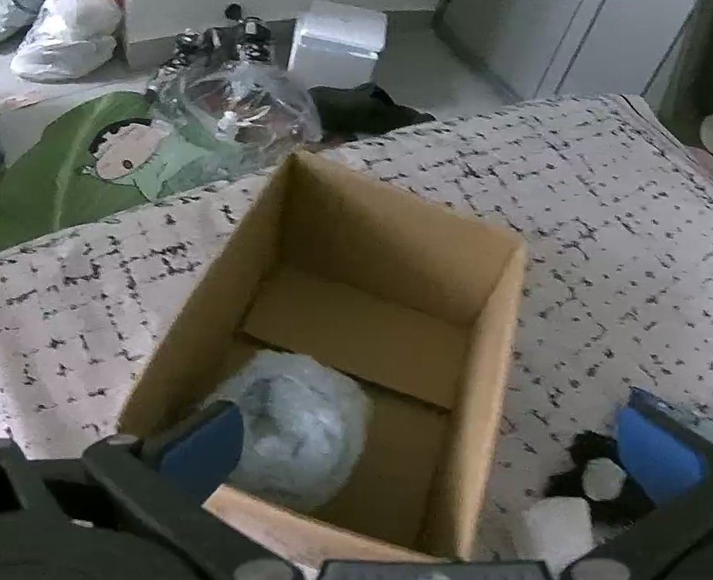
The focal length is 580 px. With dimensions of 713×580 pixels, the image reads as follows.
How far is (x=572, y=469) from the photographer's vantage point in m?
0.333

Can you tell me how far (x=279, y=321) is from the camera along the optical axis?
0.362 meters

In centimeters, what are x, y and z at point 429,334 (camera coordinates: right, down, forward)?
(4.7, 2.9, 37.5)

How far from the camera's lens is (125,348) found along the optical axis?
33.3cm

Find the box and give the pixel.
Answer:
(494, 308)

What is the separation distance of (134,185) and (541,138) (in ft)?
2.485

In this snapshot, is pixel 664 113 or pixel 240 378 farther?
pixel 664 113

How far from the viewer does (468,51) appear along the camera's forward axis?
152.8 cm

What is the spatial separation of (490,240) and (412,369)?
0.095 metres

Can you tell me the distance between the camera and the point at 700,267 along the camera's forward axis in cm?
47.2

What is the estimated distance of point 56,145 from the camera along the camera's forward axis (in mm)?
1023

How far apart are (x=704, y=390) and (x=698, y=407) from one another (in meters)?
0.020

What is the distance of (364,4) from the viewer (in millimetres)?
1428

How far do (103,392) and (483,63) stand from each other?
1.454m

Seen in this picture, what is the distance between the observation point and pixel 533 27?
130.7cm

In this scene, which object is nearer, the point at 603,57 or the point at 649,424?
the point at 649,424

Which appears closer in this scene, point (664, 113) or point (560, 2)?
point (664, 113)

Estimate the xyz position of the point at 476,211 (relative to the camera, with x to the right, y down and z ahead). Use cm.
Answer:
(9.9, -6.5, 46.6)

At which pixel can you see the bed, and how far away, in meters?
[710,247], 0.489 meters
